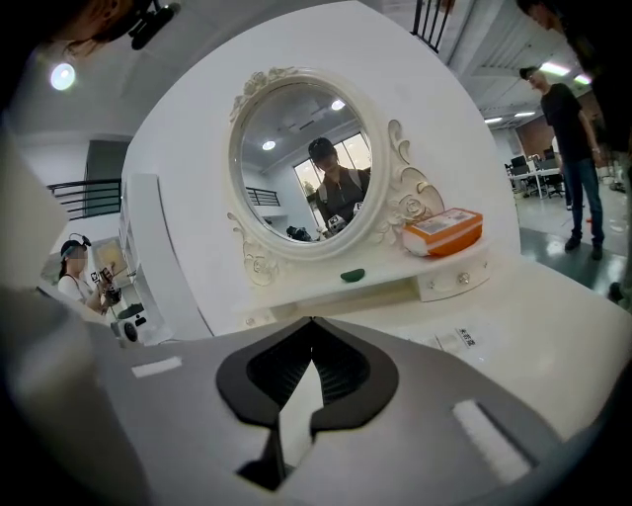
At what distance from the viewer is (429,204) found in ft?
0.976

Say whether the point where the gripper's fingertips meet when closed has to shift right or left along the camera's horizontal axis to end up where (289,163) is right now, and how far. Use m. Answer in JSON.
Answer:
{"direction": "left", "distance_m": 0.073}

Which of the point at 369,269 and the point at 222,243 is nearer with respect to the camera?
the point at 369,269

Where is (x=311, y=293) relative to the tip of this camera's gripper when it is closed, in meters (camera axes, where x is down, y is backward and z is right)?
(0.052, -0.238, -0.002)

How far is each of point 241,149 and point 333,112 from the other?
34.8 centimetres

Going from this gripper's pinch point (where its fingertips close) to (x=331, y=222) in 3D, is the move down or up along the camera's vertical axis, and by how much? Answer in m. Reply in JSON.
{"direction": "up", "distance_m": 0.128}

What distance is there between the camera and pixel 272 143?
0.431 metres

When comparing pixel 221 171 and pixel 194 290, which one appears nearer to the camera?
pixel 221 171

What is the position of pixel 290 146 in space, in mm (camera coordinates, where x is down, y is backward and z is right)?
(-324, -416, -77)

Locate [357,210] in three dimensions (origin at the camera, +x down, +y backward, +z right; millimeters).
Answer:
(-101, -384, 114)

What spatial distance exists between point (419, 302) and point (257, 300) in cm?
44.9

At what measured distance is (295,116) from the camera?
15.11 inches

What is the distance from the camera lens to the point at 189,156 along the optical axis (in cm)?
57.5

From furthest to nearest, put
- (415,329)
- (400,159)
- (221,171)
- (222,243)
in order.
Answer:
1. (222,243)
2. (221,171)
3. (400,159)
4. (415,329)

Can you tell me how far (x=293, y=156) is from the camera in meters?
0.421

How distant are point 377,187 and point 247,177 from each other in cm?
43.6

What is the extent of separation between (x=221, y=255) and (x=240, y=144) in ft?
1.552

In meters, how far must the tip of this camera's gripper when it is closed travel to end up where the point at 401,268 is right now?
0.247

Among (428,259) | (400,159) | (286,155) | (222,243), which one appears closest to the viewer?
(428,259)

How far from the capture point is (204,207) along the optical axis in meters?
0.591

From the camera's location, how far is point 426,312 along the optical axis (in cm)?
23.7

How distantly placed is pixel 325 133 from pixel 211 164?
49.6cm

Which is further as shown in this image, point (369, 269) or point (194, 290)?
point (194, 290)

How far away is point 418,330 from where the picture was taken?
21.0 cm

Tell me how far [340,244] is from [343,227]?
0.163 ft

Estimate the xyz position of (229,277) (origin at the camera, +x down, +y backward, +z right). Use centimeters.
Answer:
(13.2, -63.2, -39.8)

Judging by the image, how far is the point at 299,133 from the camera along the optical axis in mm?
397
